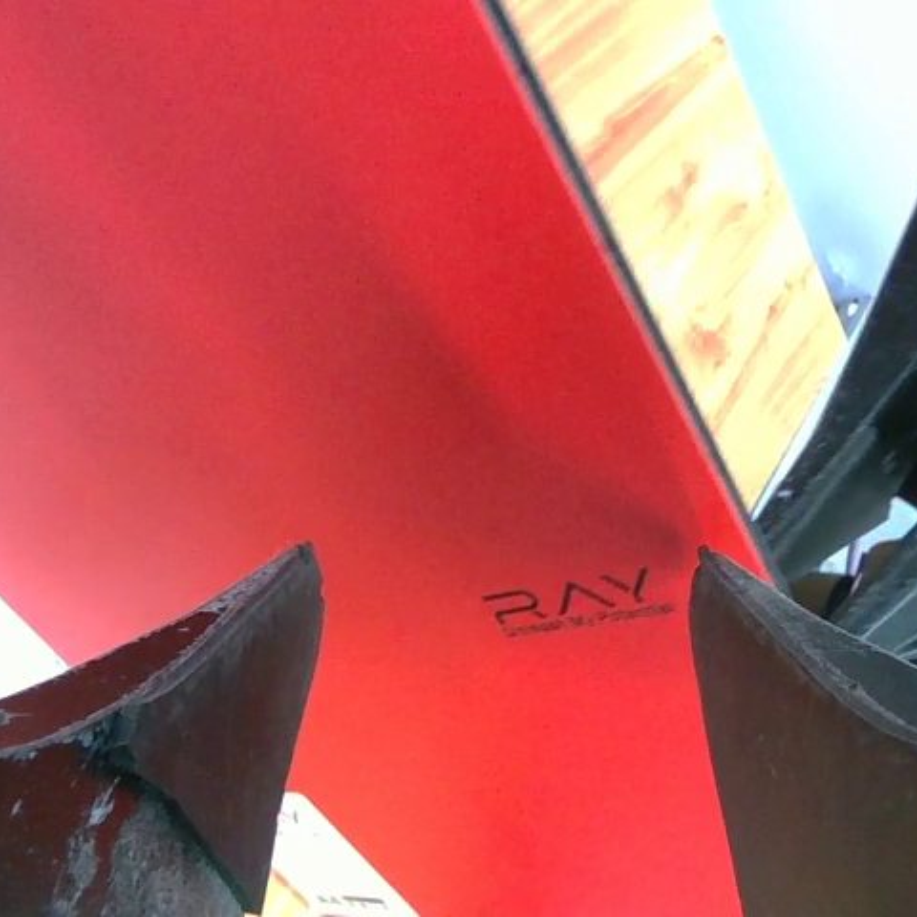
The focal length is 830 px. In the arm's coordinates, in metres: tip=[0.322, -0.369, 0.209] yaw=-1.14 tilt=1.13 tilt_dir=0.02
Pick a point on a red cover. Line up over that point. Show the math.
Red cover: pixel (195, 281)
Going straight down, the gripper lands at: (450, 560)
Offset right in the picture ≈ -0.045 m
Offset up in the picture ≈ 0.050 m
Picture right, in the arm's axes = (cos(yaw), sin(yaw)) = (cos(-1.14), sin(-1.14)) = (0.418, -0.909)
Picture up, in the arm's axes = (-sin(yaw), cos(yaw)) = (0.909, 0.418)
Move = offset right × picture right + offset up × picture up = -0.045 × (0.418, -0.909) + 0.050 × (0.909, 0.418) = (0.027, 0.062) m
Goal = tip + move = (0.322, -0.369) + (0.027, 0.062) = (0.349, -0.307) m
Distance to move = √(0.027² + 0.062²) = 0.068 m
Lined up before the move (within 0.02 m)? 0.068 ≥ 0.02, so no
